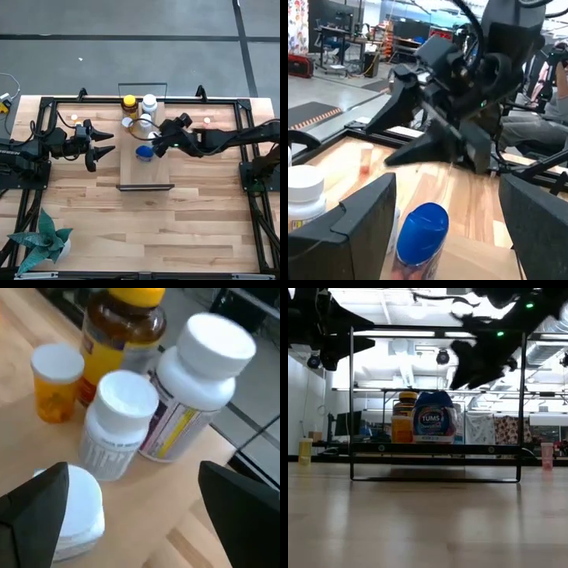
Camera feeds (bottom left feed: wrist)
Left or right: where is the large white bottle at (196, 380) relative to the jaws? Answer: Right.
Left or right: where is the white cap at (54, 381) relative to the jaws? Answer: Left.
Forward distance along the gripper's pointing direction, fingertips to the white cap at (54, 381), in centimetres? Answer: ~11.1 centimetres.
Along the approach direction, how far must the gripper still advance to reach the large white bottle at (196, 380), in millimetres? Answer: ~87 millimetres.
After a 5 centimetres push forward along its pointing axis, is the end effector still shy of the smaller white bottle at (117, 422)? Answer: Yes.
